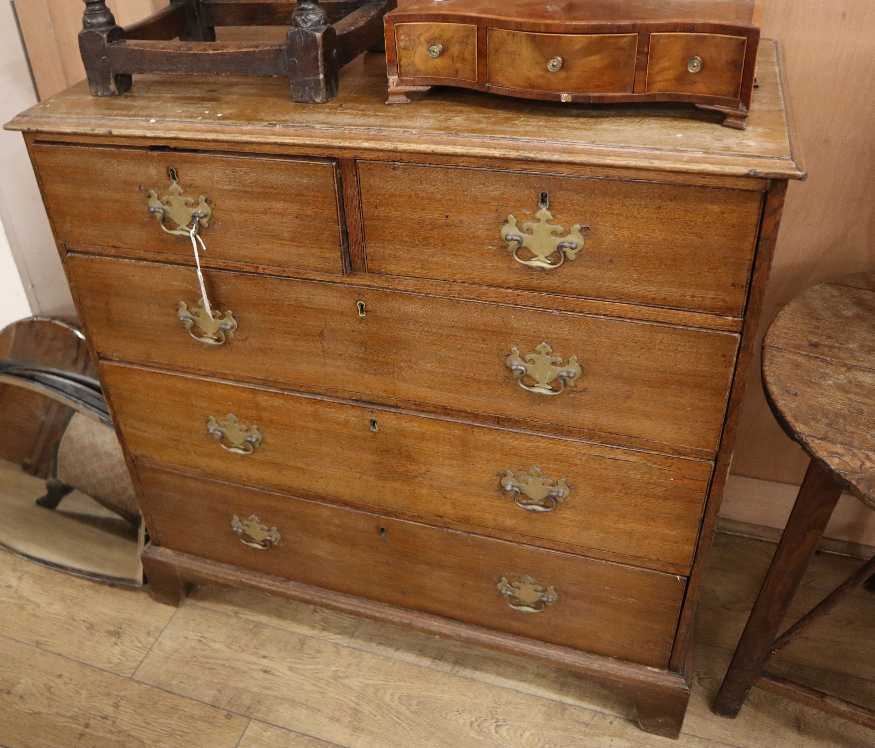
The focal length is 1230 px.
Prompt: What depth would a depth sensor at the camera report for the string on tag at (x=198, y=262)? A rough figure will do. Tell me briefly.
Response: Depth: 1.7m.

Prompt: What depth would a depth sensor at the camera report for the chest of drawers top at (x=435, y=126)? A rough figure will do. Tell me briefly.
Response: Depth: 1.5m.

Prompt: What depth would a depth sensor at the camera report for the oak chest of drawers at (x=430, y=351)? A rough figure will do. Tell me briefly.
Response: Depth: 1.7m.

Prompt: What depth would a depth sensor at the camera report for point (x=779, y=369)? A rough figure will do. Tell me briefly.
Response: Depth: 1.6m.

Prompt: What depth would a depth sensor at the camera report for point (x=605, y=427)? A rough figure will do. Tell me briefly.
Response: Depth: 1.7m.

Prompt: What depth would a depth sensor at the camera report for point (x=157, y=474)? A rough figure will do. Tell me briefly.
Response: Depth: 2.0m.

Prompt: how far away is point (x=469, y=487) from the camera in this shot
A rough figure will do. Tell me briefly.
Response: Somewhere near 1.8m.

